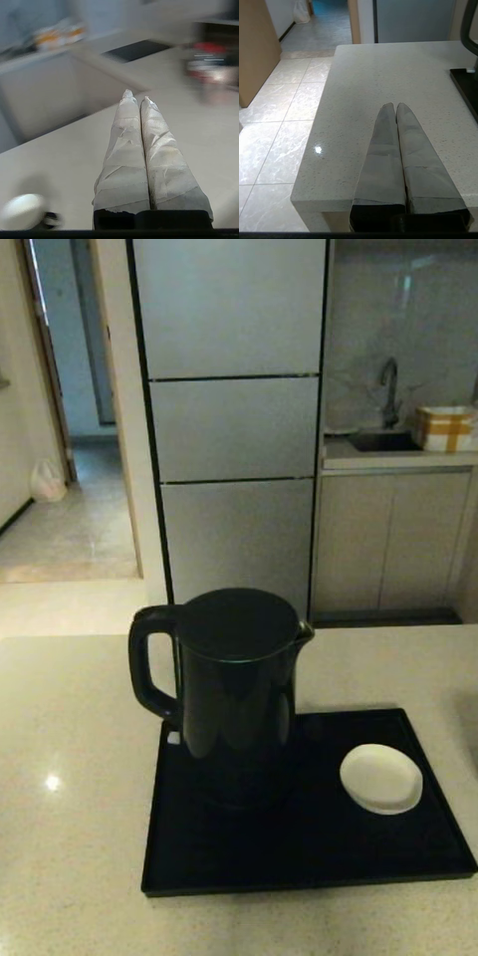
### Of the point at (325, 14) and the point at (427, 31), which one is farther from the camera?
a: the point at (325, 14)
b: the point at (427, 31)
a

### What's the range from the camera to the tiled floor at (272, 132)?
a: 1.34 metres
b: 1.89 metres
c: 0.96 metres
b

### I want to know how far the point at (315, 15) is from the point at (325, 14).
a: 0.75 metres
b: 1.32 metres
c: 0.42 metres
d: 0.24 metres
d

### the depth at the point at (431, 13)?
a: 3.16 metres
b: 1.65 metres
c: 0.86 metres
b

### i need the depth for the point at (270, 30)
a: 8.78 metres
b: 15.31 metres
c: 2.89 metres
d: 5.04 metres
c

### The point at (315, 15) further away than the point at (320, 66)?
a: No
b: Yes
b

